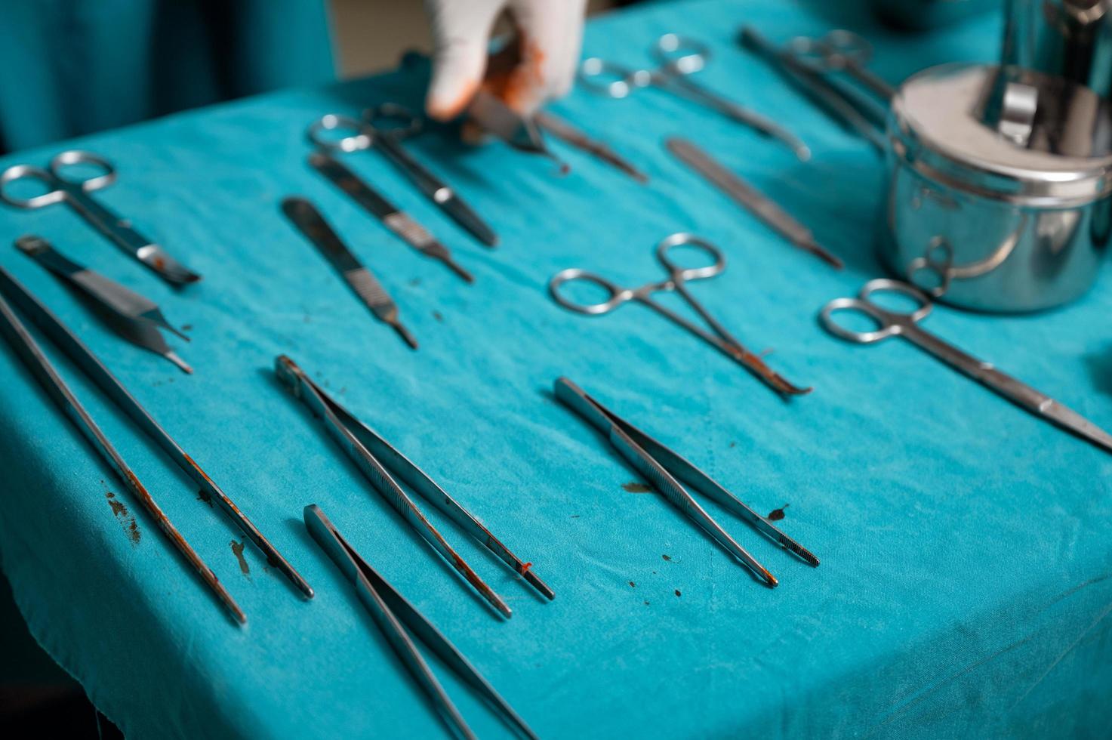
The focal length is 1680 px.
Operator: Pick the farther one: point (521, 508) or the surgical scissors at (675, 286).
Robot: the surgical scissors at (675, 286)
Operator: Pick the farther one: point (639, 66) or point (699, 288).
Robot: point (639, 66)
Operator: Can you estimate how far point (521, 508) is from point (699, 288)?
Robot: 6 inches
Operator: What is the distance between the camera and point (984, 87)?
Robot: 28 inches
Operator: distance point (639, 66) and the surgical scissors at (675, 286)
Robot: 8 inches
